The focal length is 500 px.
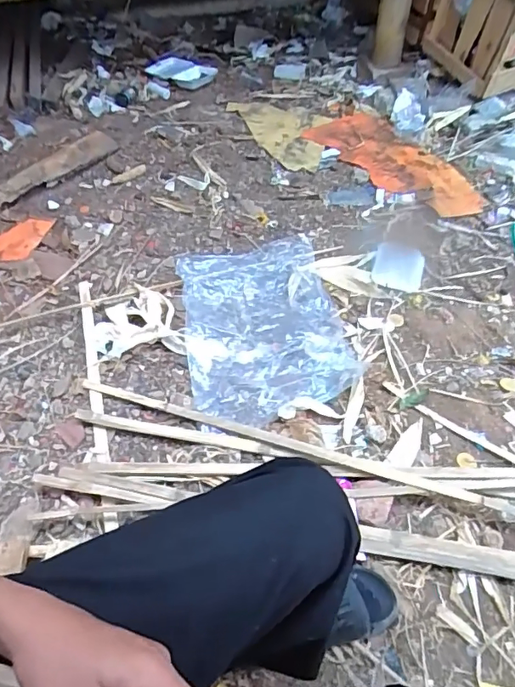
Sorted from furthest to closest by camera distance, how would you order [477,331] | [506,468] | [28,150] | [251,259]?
[28,150] > [251,259] > [477,331] > [506,468]

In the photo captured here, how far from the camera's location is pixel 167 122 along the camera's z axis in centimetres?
177.1

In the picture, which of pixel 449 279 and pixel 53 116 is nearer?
pixel 449 279

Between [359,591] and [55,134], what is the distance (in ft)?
5.805

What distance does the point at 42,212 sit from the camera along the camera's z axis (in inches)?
56.97

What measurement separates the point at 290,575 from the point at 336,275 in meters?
0.988

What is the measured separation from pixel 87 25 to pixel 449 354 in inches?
84.93

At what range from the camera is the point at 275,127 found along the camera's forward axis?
176.5 cm

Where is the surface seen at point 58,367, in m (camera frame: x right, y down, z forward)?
(-0.445, 0.054, 1.107)

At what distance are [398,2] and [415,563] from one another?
1870 millimetres

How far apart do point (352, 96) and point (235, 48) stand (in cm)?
58.9

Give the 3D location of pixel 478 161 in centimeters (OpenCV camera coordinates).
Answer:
(69.0, -56.6, 154.5)

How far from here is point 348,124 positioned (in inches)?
67.42

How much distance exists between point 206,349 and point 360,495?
0.460 meters

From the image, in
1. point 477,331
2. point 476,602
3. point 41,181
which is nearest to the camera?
point 476,602

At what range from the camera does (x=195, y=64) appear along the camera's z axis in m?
2.007

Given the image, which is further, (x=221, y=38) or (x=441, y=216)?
(x=221, y=38)

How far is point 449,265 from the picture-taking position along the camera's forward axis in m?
1.291

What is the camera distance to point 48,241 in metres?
1.382

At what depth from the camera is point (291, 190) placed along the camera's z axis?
1.527 m

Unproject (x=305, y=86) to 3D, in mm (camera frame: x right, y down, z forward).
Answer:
(184, -986, 1899)

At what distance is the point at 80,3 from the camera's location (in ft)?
7.091
